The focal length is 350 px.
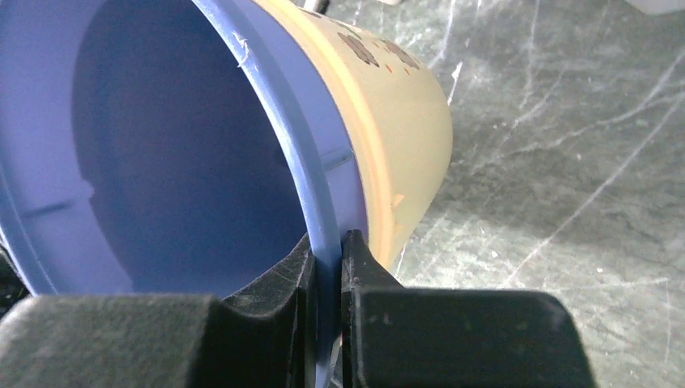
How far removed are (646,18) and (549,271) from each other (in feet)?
0.806

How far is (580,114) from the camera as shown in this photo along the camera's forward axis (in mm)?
341

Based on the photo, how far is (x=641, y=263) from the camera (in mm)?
300

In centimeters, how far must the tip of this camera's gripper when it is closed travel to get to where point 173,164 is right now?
17.4

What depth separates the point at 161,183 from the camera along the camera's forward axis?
0.857ft

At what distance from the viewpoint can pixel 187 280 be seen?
258 millimetres

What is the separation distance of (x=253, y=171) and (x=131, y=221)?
95mm

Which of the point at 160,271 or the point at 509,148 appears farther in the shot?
the point at 509,148

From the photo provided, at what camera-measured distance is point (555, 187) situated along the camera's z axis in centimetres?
35.2

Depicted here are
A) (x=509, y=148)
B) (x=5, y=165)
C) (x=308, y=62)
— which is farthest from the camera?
(x=509, y=148)

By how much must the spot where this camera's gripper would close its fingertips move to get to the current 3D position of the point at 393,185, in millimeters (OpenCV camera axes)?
(26, -22, 10)

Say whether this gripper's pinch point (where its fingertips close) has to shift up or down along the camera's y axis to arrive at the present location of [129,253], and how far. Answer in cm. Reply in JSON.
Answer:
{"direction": "down", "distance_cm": 2.6}

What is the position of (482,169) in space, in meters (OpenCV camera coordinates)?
(0.157, -0.027, 0.409)

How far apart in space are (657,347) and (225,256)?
14.21 inches

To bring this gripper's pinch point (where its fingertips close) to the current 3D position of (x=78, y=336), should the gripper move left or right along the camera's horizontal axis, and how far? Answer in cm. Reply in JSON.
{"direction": "left", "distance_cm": 1.8}

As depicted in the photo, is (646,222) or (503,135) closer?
(646,222)

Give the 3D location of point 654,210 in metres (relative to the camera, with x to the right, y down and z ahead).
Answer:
(0.261, 0.016, 0.296)

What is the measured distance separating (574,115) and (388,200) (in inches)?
11.46

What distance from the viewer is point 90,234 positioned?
9.53 inches

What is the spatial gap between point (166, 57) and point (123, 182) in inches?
3.71

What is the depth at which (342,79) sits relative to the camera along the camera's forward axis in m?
0.145

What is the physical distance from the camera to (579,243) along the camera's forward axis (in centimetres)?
33.3

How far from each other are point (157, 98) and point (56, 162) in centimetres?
7.5

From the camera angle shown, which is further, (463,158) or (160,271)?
(463,158)

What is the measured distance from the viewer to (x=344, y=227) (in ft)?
0.421

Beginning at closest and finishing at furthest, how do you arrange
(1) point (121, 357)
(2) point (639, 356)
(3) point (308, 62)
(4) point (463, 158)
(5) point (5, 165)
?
(1) point (121, 357) < (3) point (308, 62) < (5) point (5, 165) < (2) point (639, 356) < (4) point (463, 158)

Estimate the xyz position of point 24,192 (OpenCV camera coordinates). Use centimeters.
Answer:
(-20.3, 0.0, 21.7)
